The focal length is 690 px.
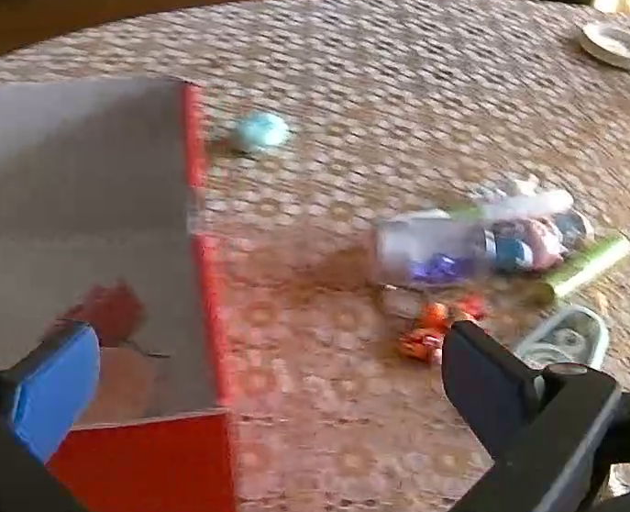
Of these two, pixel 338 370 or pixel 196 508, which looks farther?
pixel 338 370

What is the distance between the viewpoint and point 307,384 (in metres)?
0.358

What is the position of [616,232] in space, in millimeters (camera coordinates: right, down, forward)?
(214, -12, 455)

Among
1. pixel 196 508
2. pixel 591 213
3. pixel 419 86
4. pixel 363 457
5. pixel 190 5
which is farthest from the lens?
pixel 190 5

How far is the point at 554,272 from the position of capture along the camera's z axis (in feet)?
1.373

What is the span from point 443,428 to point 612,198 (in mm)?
246

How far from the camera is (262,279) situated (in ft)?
1.337

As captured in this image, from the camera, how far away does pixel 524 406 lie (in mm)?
111

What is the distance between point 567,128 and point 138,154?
35.4 cm

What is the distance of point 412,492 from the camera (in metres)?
0.317

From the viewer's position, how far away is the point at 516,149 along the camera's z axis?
20.30 inches

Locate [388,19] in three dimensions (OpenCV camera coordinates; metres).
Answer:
(0.075, -0.232, 0.651)

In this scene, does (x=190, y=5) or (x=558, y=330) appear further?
(x=190, y=5)

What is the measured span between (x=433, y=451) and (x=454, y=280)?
112mm

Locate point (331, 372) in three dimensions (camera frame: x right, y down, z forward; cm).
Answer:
(0.9, 6.3, 36.4)

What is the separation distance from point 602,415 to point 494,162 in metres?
0.429

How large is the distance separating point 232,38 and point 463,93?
8.51 inches

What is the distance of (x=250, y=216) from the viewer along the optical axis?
44.5 cm

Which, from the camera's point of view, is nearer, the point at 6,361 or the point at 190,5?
the point at 6,361

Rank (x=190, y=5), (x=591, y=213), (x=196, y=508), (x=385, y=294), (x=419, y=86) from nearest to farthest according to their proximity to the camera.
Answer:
1. (x=196, y=508)
2. (x=385, y=294)
3. (x=591, y=213)
4. (x=419, y=86)
5. (x=190, y=5)

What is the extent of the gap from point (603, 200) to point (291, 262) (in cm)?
24.1

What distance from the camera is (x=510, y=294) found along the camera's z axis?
0.411 m

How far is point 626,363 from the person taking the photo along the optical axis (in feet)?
1.233
